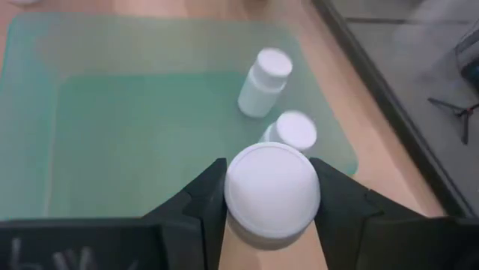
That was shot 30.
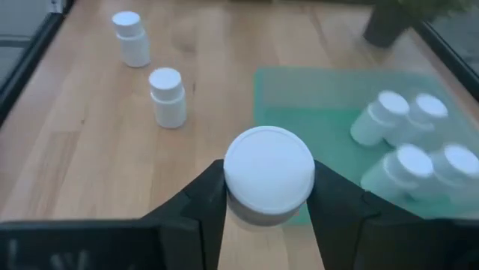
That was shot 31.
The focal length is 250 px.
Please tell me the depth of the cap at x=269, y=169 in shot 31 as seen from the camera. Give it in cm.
around 9.3 centimeters
